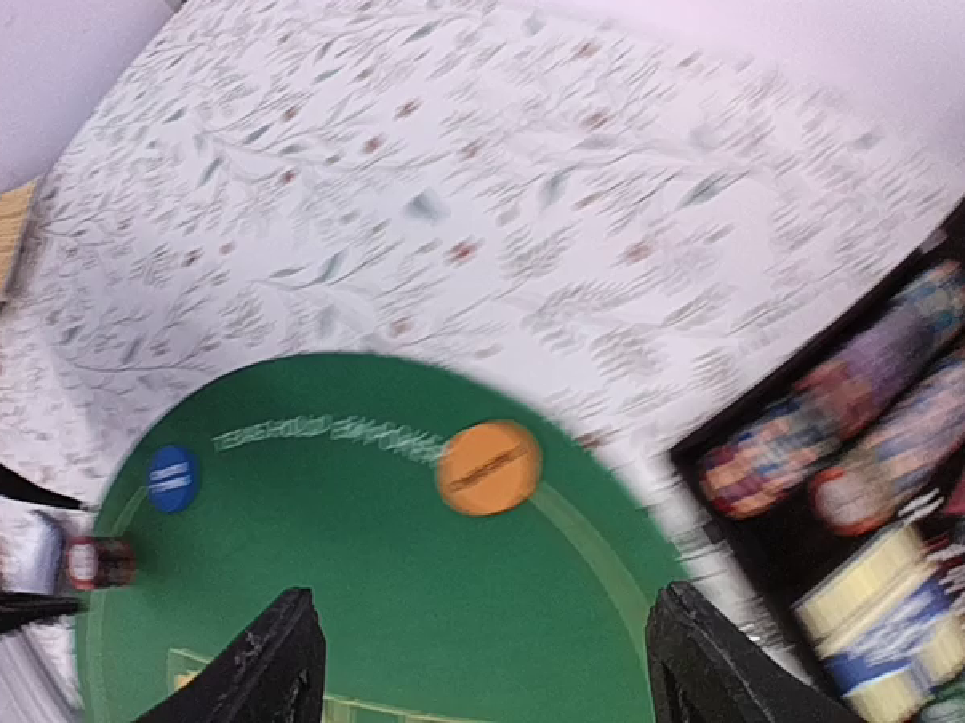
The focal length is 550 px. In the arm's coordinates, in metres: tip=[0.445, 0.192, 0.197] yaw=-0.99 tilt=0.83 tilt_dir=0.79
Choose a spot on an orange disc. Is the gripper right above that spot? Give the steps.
Orange disc: pixel (487, 474)
Going straight down, the gripper lands at: (567, 563)
Offset right in the picture ≈ -0.041 m
Offset up in the picture ≈ 0.049 m
Picture right, in the arm's axes = (cos(yaw), sin(yaw)) = (cos(-0.99), sin(-0.99)) = (0.549, -0.836)
Picture up, in the arm's axes = (-sin(yaw), cos(yaw)) = (0.836, 0.549)
Move = offset right × picture right + offset up × picture up = -0.041 × (0.549, -0.836) + 0.049 × (0.836, 0.549) = (0.018, 0.061) m
Goal = tip + move = (0.445, 0.192) + (0.018, 0.061) = (0.463, 0.253) m
Distance to move = √(0.018² + 0.061²) = 0.064 m
Lined up (within 0.02 m)? 0.064 ≥ 0.02, so no
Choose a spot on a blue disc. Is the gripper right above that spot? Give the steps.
Blue disc: pixel (175, 466)
Going straight down, the gripper lands at: (567, 563)
Offset right in the picture ≈ -0.264 m
Offset up in the picture ≈ 0.056 m
Picture right, in the arm's axes = (cos(yaw), sin(yaw)) = (cos(-0.99), sin(-0.99)) = (0.549, -0.836)
Picture up, in the arm's axes = (-sin(yaw), cos(yaw)) = (0.836, 0.549)
Move = offset right × picture right + offset up × picture up = -0.264 × (0.549, -0.836) + 0.056 × (0.836, 0.549) = (-0.098, 0.251) m
Goal = tip + move = (0.445, 0.192) + (-0.098, 0.251) = (0.347, 0.443) m
Distance to move = √((-0.098)² + 0.251²) = 0.269 m
Lined up (within 0.02 m)? 0.269 ≥ 0.02, so no
